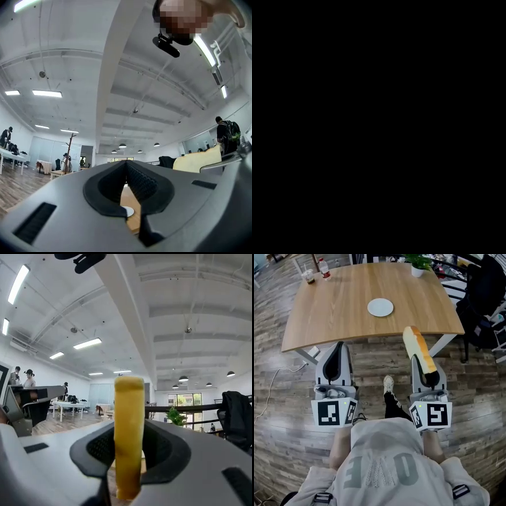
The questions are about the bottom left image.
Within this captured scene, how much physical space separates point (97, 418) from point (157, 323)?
5477 mm

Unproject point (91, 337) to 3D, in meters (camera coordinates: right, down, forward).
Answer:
(-1.547, -1.884, 3.583)

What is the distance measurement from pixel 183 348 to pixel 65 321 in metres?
5.423

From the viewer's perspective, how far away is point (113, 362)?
19.522 ft

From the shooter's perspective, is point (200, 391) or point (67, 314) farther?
point (200, 391)

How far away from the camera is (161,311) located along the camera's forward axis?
6.899 feet

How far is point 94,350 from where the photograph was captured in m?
4.585

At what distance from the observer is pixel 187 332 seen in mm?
1885

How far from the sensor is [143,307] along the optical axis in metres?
1.831

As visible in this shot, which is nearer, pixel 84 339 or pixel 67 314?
pixel 67 314

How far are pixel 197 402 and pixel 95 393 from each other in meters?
7.976

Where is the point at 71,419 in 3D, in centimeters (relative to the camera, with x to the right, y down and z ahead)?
(-254.3, 186.7, 357.5)

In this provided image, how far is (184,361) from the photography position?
4.779m

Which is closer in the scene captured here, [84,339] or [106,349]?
[84,339]

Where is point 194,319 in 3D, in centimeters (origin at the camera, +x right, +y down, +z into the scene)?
(229.0, -205.1, 210.4)

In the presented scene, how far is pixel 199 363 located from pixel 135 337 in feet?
18.931

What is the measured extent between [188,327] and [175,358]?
9.918 ft

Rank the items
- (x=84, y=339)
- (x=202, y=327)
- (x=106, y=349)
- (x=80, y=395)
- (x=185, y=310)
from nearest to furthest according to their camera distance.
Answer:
1. (x=185, y=310)
2. (x=202, y=327)
3. (x=84, y=339)
4. (x=106, y=349)
5. (x=80, y=395)

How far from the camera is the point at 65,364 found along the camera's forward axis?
5288 millimetres

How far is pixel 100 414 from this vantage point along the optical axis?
18.614 feet

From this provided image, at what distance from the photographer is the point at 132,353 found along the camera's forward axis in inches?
186.93

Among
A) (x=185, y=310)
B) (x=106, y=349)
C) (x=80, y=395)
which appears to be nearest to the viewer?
(x=185, y=310)

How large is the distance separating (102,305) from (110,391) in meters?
5.491
